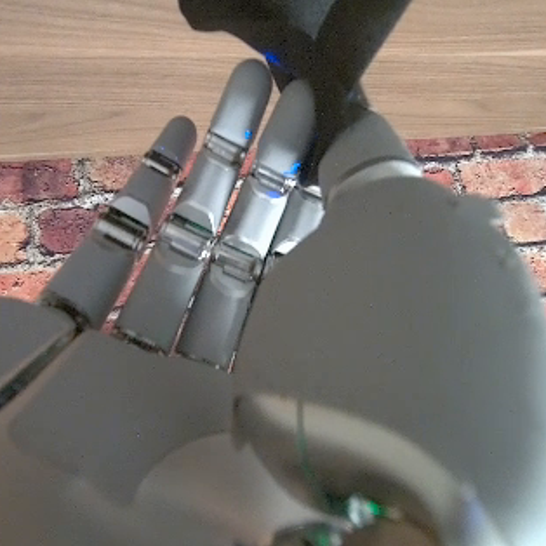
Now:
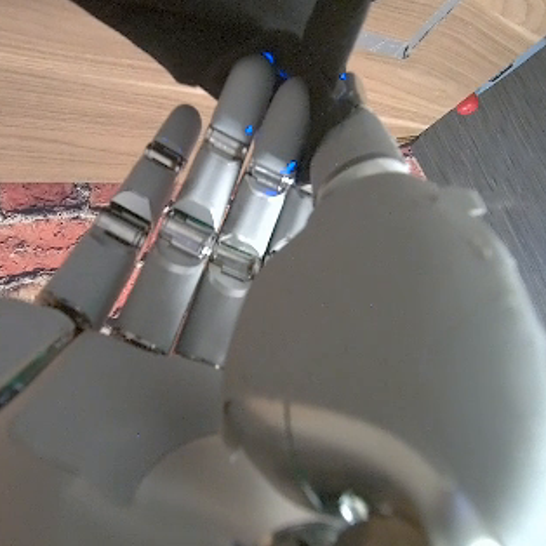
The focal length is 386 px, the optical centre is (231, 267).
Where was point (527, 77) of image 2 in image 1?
out of view
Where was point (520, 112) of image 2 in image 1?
out of view
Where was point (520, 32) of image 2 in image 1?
out of view
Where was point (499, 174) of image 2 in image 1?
out of view
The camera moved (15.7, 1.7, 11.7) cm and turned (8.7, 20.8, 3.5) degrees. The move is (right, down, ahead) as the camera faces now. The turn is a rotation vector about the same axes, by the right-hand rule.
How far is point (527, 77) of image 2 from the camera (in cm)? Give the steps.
Same point in image 1: out of view, so can't triangulate
Estimated depth ~ 141.6 cm
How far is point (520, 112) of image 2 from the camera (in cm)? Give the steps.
Same point in image 1: out of view, so can't triangulate
Estimated depth ~ 144.1 cm
